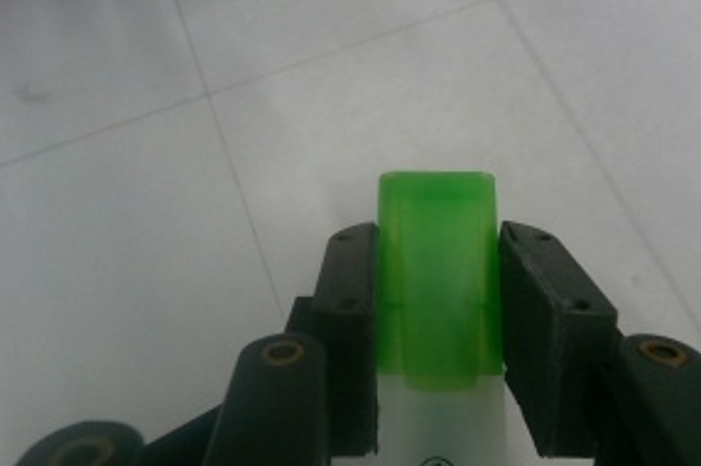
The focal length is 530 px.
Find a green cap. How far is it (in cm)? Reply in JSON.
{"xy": [437, 207], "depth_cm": 8.7}
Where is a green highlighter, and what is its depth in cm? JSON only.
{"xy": [439, 366], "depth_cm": 7.8}
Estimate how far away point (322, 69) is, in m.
0.155
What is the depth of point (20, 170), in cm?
14.4
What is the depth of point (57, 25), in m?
0.161
